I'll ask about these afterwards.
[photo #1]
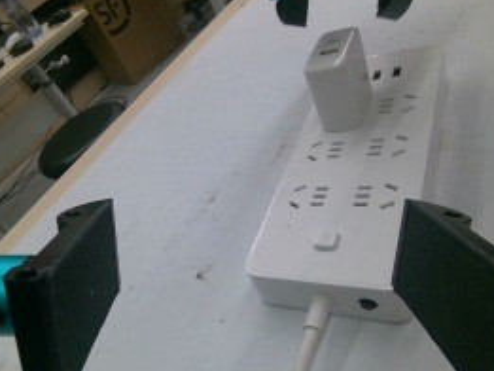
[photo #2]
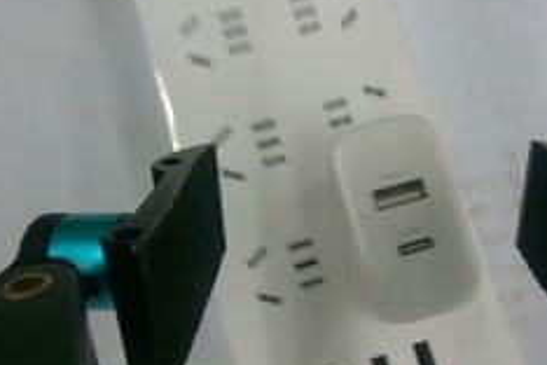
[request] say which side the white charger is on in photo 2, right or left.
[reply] Right.
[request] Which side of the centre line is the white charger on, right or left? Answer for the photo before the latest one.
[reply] Right.
